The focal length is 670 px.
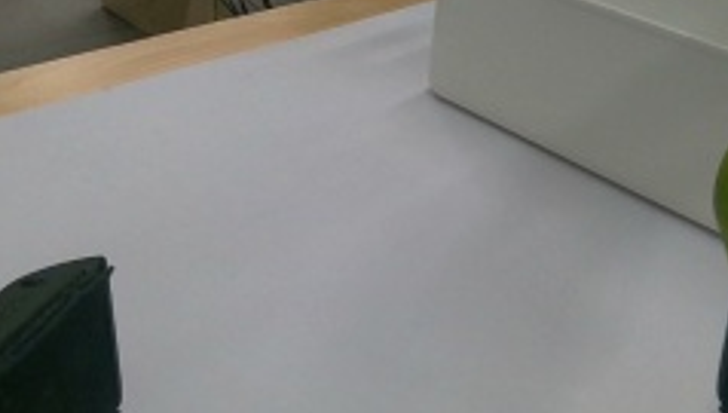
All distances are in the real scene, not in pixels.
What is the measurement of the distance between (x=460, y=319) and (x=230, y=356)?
0.324ft

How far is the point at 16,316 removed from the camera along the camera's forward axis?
0.234 feet

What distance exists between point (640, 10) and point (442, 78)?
5.02 inches

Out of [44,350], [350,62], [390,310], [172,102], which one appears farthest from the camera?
[350,62]

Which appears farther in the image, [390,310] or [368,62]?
[368,62]

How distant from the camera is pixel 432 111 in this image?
438 mm

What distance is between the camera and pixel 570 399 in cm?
25.7

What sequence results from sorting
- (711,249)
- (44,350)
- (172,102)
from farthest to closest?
1. (172,102)
2. (711,249)
3. (44,350)

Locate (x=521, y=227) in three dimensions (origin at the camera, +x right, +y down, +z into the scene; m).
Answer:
(0.081, 0.011, 0.346)

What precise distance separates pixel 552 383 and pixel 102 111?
11.51 inches

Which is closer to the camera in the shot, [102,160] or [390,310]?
[390,310]

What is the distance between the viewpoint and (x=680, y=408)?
0.260m

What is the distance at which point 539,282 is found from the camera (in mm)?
312

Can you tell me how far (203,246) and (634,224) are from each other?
0.741 feet

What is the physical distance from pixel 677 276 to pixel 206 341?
22.8 centimetres

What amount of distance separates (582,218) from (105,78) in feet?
1.083

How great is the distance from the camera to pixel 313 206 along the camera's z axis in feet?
1.118

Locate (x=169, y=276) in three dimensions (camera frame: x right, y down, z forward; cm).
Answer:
(-8.5, 3.1, 28.8)

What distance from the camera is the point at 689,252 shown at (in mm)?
344

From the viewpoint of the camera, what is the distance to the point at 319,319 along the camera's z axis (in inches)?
10.88

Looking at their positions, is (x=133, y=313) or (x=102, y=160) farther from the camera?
(x=102, y=160)

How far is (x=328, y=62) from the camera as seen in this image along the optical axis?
0.481m

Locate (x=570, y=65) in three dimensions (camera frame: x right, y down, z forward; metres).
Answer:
(0.113, -0.077, 0.371)
